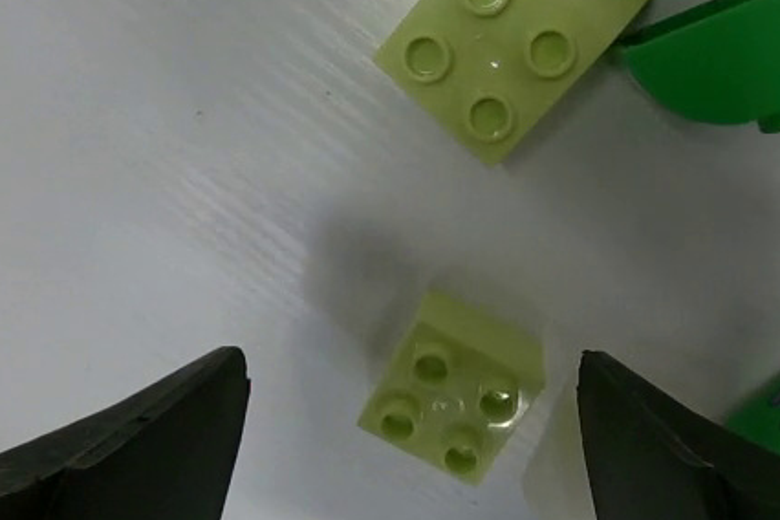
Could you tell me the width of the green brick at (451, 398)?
Roughly 30 millimetres.

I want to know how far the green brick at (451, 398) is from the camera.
Roughly 157 millimetres.

